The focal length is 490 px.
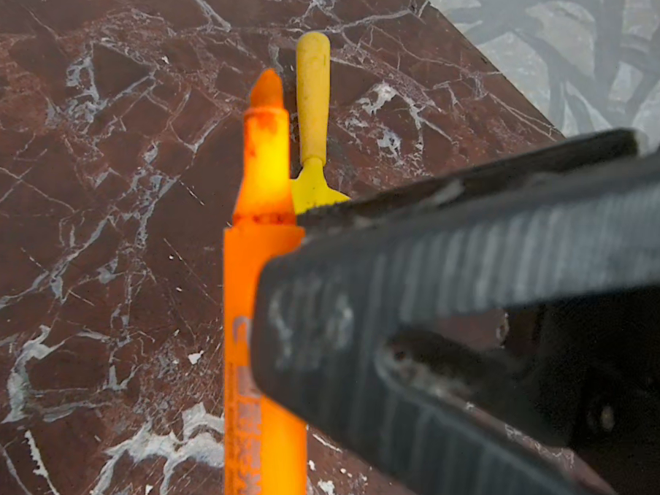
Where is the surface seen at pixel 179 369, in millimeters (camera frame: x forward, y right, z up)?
(230, -74, -56)

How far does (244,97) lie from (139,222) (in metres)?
0.132

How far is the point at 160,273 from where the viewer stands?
251 mm

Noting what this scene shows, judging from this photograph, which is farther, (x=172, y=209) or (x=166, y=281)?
(x=172, y=209)

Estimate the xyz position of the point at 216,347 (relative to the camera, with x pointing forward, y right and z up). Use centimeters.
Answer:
(24.5, -5.9, -4.8)

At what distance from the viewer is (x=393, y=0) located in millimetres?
531

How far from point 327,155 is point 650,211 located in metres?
0.316

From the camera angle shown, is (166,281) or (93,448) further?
(166,281)

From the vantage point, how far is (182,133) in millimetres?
309

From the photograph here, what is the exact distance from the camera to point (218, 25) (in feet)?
1.250

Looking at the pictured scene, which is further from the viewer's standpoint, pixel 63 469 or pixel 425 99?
pixel 425 99

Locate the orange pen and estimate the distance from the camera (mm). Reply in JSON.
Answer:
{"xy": [269, 483], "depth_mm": 80}

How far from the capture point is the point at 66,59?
29.7 cm

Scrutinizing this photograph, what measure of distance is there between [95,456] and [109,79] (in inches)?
8.57

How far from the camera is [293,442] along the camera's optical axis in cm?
8.2

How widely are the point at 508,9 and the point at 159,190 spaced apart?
0.486 meters

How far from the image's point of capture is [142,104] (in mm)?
306

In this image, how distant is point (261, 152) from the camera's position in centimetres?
8.6
